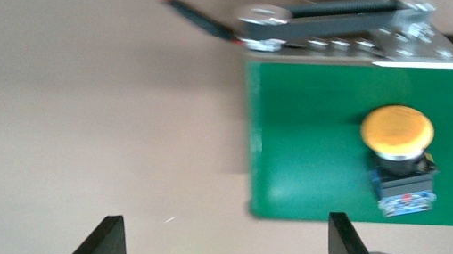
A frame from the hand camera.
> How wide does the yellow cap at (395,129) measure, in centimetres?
Approximately 3.1 cm.
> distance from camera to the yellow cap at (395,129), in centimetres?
Approximately 22.0 cm.
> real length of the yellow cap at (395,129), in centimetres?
Approximately 4.4 cm.
